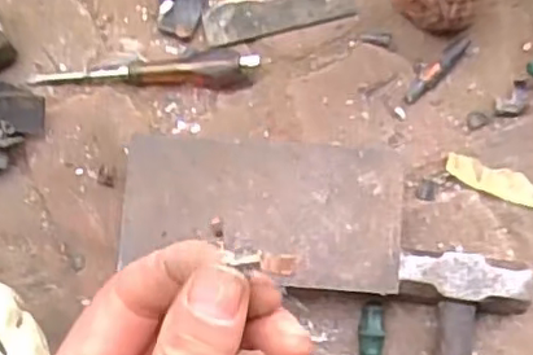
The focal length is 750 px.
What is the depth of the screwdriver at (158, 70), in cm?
65.7
